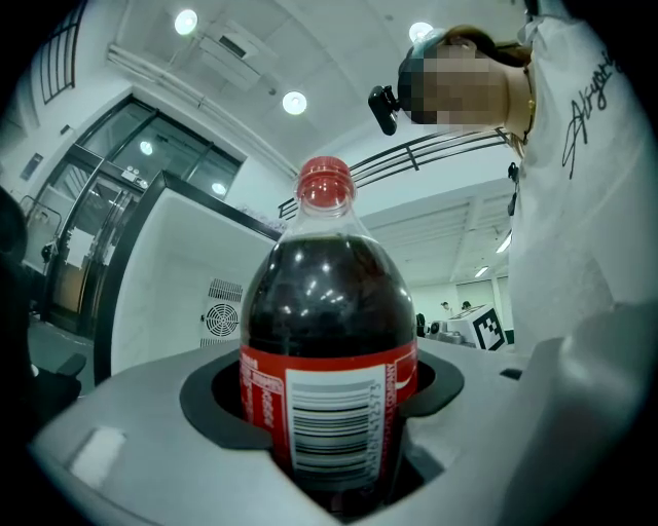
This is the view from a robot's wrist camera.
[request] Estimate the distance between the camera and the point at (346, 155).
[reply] 2.7m.
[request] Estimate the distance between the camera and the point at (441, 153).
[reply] 1.7m.
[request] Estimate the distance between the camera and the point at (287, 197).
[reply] 3.7m.
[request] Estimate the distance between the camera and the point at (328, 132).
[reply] 2.8m.
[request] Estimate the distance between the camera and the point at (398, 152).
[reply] 2.1m.
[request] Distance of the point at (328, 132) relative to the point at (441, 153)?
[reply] 2.3m.
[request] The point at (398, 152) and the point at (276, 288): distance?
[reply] 2.9m.
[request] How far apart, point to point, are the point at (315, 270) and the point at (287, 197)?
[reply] 4.1m.
